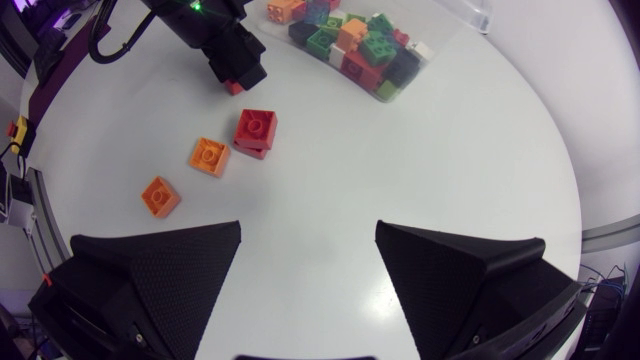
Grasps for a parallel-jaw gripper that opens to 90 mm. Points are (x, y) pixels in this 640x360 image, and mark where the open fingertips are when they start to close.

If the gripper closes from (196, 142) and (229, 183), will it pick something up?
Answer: Yes

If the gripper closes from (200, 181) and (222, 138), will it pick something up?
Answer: Yes

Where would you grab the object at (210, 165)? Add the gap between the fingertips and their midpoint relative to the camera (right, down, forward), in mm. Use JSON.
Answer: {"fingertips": [[205, 182], [219, 139]], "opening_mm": 50, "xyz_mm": [-105, -9, 226]}

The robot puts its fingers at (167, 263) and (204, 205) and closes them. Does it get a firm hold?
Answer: No

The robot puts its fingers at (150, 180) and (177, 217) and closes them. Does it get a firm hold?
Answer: Yes

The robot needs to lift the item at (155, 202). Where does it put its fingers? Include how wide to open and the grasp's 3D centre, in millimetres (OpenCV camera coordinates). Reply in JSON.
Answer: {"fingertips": [[145, 217], [181, 177]], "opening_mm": 66, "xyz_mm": [-162, 32, 210]}

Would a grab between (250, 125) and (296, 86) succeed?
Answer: No

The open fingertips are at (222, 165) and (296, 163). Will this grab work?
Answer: No

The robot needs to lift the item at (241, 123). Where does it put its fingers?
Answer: [[232, 133], [286, 142]]

